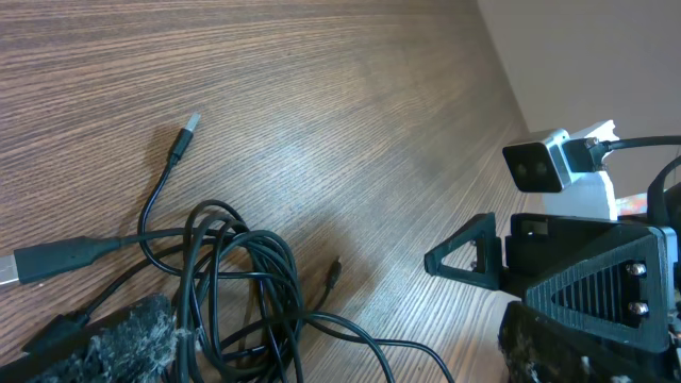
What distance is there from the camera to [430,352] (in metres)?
0.326

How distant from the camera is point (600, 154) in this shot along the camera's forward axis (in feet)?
0.746

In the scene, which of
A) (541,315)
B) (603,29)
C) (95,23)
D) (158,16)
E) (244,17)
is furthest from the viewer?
(603,29)

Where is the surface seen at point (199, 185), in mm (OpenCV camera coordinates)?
(-87, -4, 212)

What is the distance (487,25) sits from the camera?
2.574ft

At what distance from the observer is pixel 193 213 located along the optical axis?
0.197 m

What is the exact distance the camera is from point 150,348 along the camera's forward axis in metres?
0.085

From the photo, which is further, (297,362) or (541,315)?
(297,362)

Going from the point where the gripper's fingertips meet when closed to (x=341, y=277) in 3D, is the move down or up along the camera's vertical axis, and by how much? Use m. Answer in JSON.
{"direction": "down", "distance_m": 0.034}

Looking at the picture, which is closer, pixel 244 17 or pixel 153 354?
pixel 153 354

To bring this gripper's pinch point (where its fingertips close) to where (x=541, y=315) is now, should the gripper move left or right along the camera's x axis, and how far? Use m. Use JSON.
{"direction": "right", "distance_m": 0.048}

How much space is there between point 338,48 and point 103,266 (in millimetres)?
284

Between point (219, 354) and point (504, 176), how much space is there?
585mm

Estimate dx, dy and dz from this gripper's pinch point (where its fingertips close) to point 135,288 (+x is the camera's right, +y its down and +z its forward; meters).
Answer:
(-0.104, 0.015, 0.080)

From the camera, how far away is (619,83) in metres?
0.701

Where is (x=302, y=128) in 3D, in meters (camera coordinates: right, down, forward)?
(-0.032, -0.054, 0.287)

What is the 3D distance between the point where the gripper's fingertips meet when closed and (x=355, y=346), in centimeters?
19.7

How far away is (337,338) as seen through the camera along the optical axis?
0.856ft

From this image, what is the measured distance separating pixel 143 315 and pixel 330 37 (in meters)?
0.325

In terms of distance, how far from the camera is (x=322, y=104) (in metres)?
0.313

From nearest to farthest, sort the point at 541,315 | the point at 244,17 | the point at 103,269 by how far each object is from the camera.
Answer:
the point at 541,315
the point at 103,269
the point at 244,17

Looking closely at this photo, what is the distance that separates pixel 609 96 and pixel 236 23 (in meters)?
0.793

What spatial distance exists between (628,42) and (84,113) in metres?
0.887

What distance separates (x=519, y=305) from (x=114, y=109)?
21.2 centimetres

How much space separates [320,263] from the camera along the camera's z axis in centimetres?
26.6

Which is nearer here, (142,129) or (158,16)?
(142,129)

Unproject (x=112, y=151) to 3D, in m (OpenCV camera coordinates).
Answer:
(-0.122, -0.022, 0.182)
